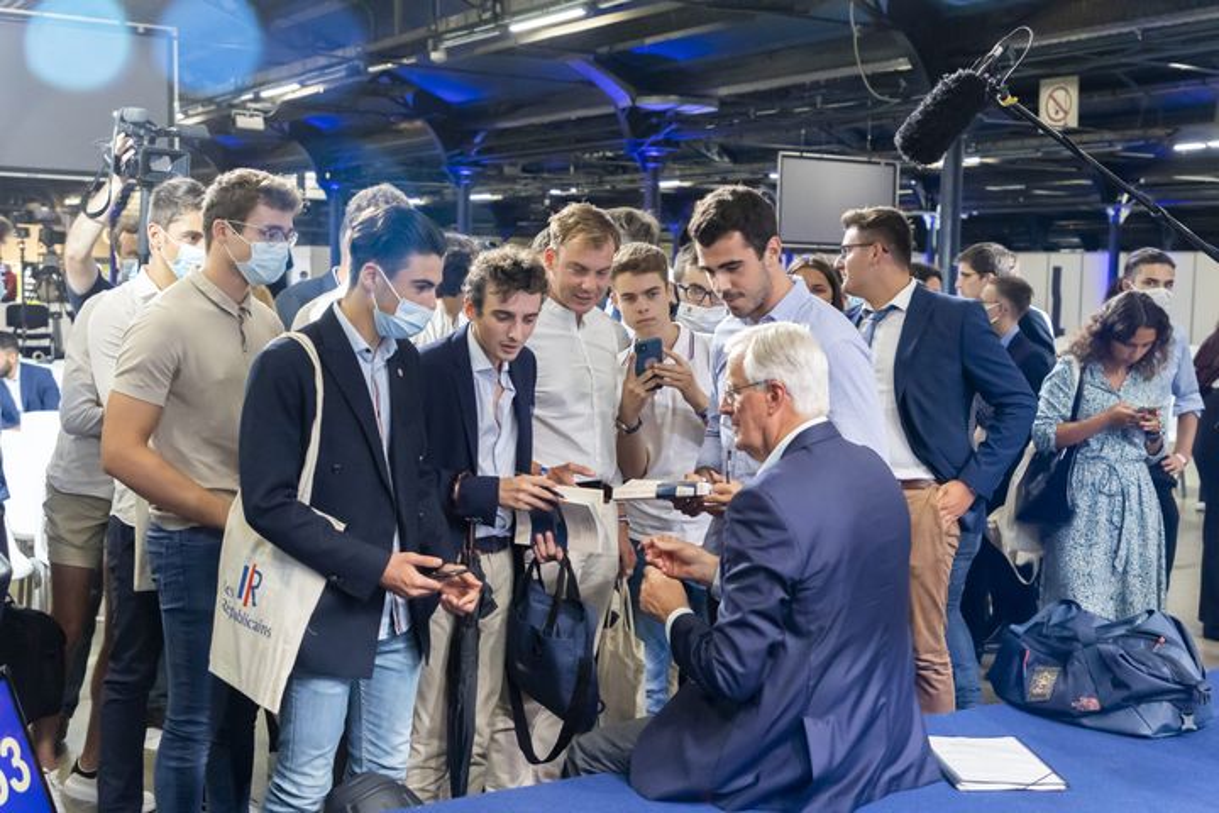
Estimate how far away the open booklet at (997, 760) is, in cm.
261.7
